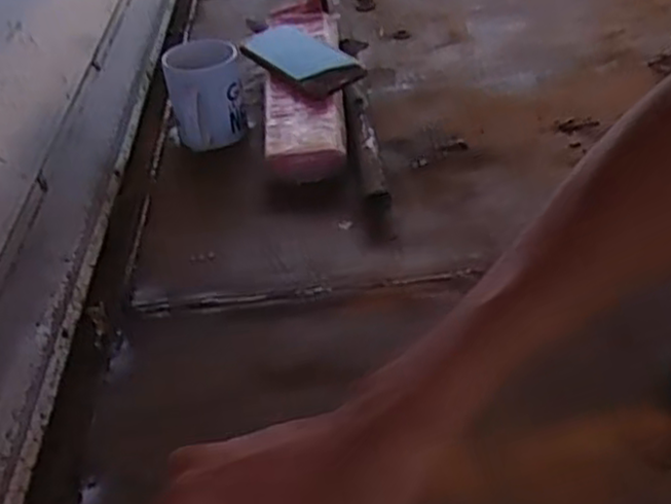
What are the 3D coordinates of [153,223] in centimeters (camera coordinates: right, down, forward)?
(-17.9, -2.8, 77.4)

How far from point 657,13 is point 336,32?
479 millimetres

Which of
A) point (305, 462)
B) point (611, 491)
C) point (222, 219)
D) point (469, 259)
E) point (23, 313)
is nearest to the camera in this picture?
point (305, 462)

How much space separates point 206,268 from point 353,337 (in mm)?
166

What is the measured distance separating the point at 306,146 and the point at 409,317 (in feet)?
0.857

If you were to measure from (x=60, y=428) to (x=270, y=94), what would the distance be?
464 millimetres

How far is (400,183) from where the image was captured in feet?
2.680

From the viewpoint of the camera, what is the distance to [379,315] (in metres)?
0.642

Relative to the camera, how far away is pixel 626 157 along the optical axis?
340 millimetres

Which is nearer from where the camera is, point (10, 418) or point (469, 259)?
point (10, 418)

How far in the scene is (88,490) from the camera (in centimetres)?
52.7

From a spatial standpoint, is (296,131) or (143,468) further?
(296,131)

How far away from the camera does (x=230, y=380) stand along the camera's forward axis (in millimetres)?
603

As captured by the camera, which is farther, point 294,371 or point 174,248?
point 174,248

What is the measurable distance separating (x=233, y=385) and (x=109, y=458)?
0.338ft

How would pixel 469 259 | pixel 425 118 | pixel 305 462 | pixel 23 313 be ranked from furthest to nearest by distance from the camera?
pixel 425 118 → pixel 469 259 → pixel 23 313 → pixel 305 462

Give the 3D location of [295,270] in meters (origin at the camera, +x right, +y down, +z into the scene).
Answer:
(-0.036, 0.016, 0.702)

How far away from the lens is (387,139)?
880mm

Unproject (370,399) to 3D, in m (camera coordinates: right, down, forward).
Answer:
(0.014, 0.061, 0.321)

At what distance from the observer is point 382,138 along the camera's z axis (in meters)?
0.880

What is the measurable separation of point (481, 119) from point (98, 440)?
1.819ft

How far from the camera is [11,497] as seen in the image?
51.8 centimetres

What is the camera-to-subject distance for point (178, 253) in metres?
0.729
